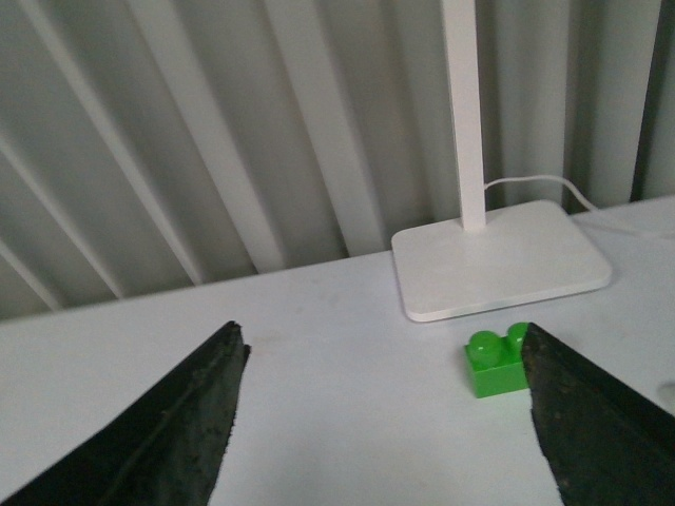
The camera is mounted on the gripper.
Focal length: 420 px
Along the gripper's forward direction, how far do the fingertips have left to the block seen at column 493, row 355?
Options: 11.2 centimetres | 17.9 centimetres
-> 17.9 centimetres
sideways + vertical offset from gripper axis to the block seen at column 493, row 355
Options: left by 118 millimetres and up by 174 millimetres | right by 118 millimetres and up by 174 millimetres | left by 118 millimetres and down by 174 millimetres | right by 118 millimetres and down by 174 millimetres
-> right by 118 millimetres and down by 174 millimetres
